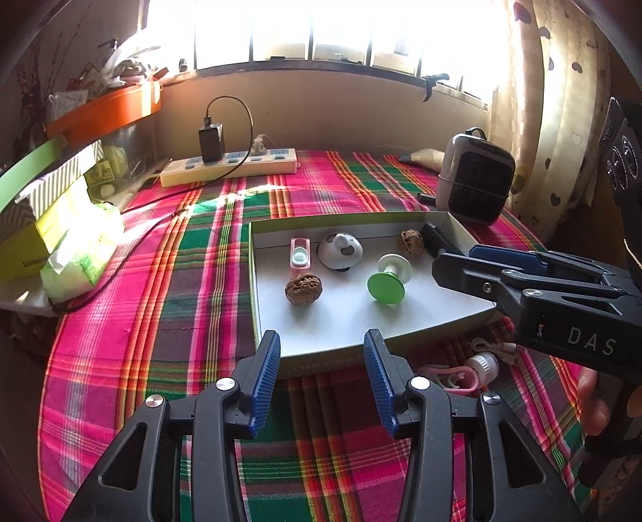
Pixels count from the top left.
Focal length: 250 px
Does the toy at (x=340, y=252) fit in 2 centimeters of space side to side?
=> no
Q: distance between the shallow green-and-white box at (x=322, y=334) and the toy at (x=340, y=252) (centimeters)?
=> ~8.1 centimeters
Of the toy at (x=340, y=252) and the shallow green-and-white box at (x=322, y=334), which has the smaller depth?
=> That's the shallow green-and-white box.
